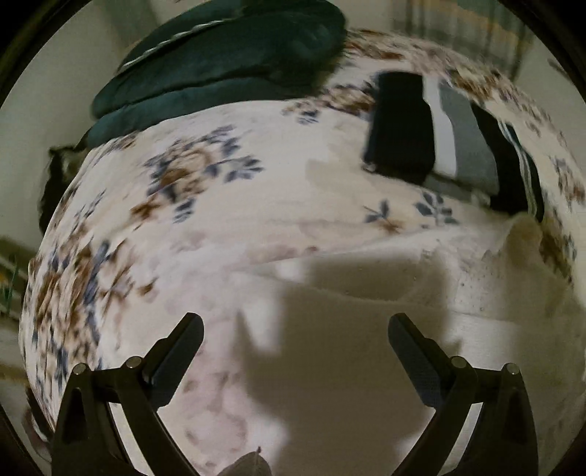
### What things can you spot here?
A floral bedsheet, a rumpled pale cloth, a striped folded fabric, a dark green fabric item and two black gripper fingers.

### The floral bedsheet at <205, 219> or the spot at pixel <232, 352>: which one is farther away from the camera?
The floral bedsheet at <205, 219>.

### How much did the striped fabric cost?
Can't tell from the photo.

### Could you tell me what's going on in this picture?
A dark two-fingered gripper hovers over a crumpled pale cloth on a flower-patterned bed, with other folded fabrics lying farther back.

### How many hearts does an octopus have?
Three hearts.

